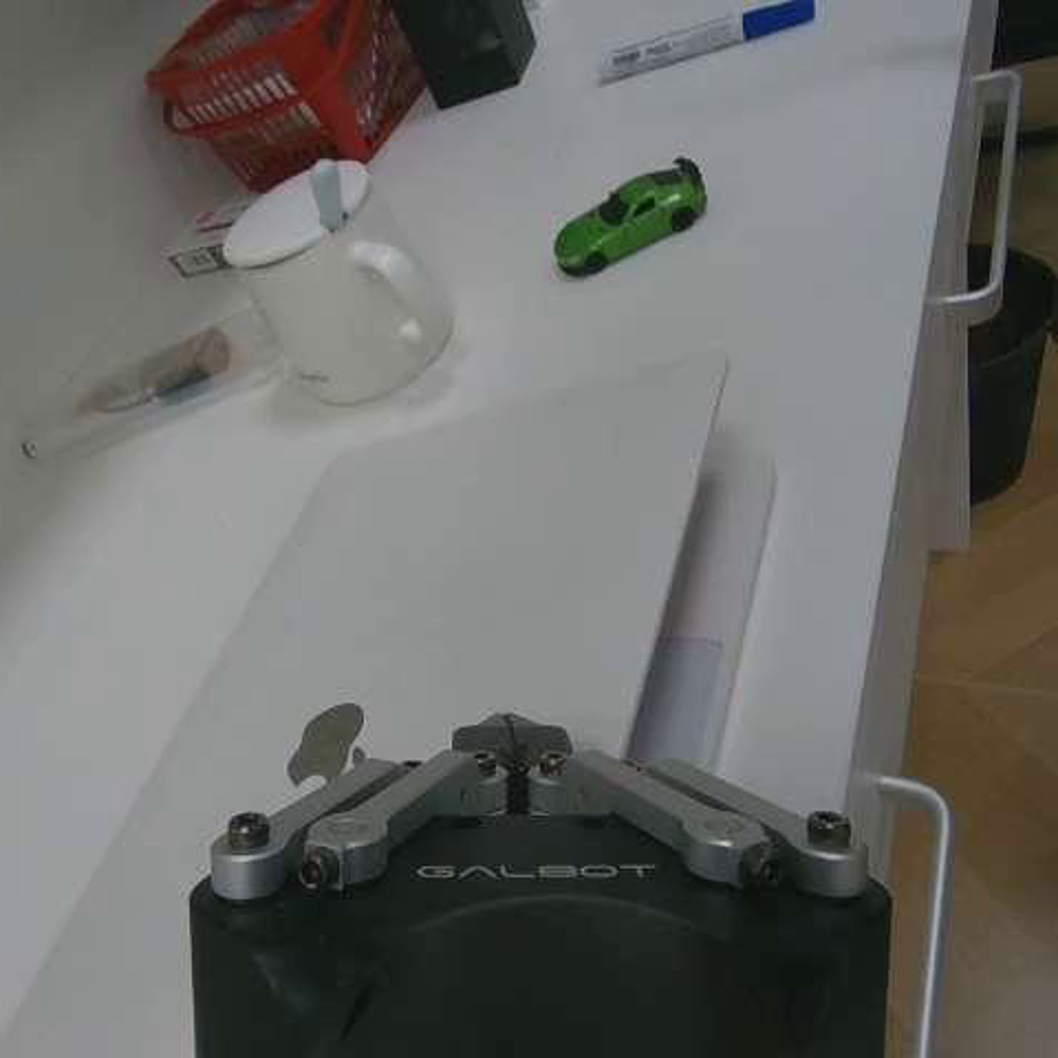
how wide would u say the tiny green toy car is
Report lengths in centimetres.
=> about 3.5 centimetres
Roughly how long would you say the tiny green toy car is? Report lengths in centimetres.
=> about 8.2 centimetres
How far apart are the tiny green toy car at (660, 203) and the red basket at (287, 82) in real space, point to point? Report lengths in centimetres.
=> about 33.2 centimetres
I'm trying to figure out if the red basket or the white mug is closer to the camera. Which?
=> the white mug
